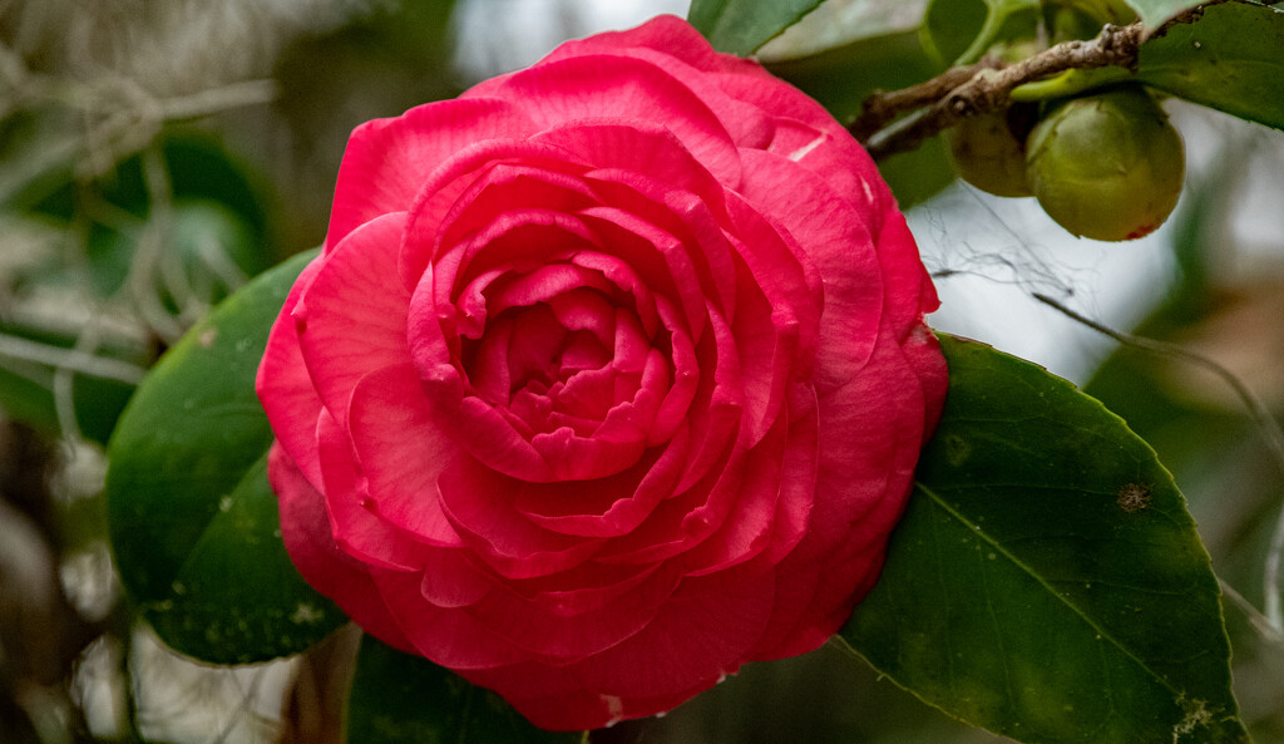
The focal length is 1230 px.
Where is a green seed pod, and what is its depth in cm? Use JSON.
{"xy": [1107, 164], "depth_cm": 15.6}
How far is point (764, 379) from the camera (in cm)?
13.3
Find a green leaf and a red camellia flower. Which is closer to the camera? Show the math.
Green leaf: pixel (211, 493), depth ~ 19.1 cm
Red camellia flower: pixel (602, 377), depth ~ 13.5 cm
Comparison: 13.5 < 19.1
Answer: red camellia flower
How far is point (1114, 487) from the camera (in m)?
0.147
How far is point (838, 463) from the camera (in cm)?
14.2
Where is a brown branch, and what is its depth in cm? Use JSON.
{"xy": [983, 90], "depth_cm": 16.7}
